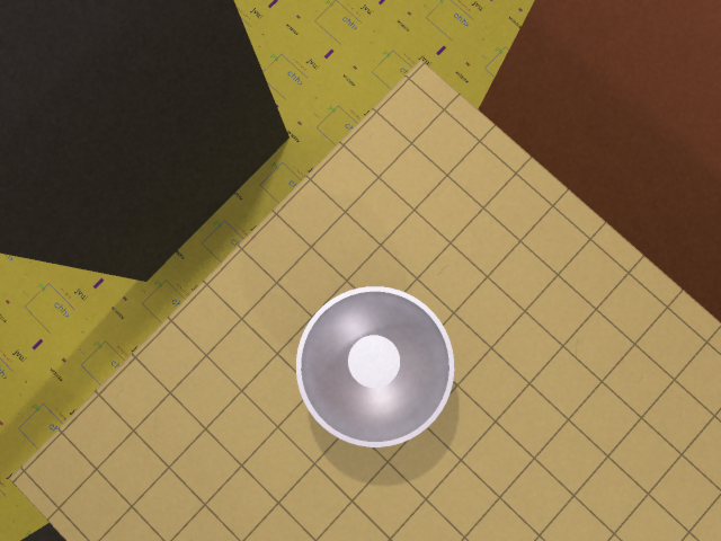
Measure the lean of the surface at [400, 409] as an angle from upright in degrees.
~48°
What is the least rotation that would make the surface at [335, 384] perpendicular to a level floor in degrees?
~53°
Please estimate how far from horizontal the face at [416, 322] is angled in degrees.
~49°
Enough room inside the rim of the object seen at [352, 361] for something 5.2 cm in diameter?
yep
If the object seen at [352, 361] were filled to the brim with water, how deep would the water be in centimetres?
~4.1 cm
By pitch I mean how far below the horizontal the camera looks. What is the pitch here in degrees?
~84°
